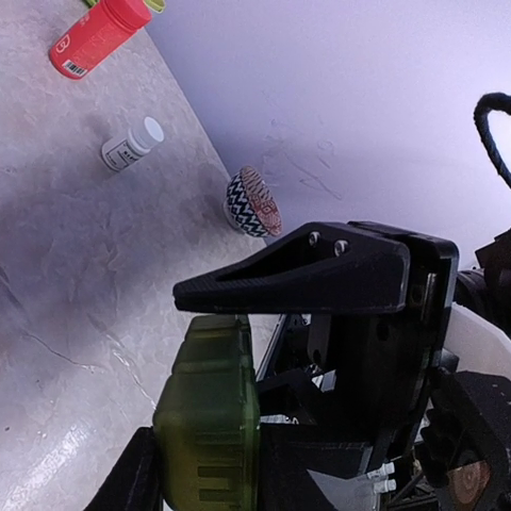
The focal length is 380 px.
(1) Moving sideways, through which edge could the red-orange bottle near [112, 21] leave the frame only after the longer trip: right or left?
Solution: Right
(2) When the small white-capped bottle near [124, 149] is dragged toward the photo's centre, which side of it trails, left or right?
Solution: Left
